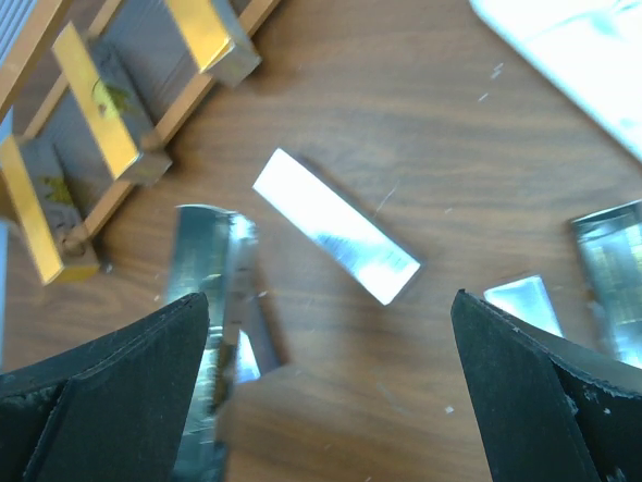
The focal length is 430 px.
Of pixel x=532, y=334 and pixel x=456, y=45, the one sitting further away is pixel x=456, y=45.
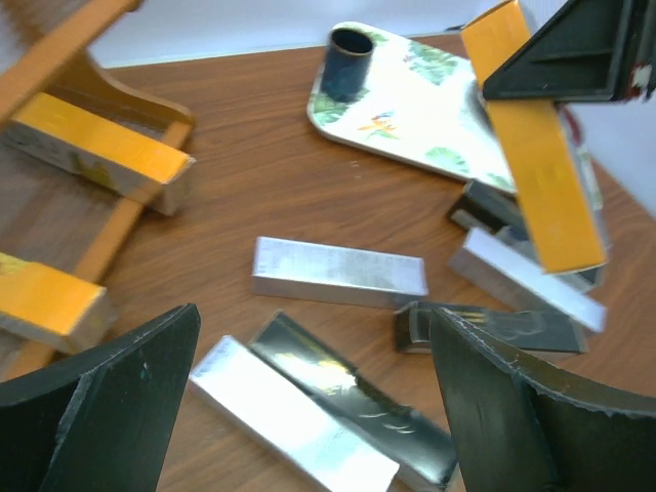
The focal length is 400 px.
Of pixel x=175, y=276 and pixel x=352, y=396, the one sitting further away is pixel x=175, y=276.
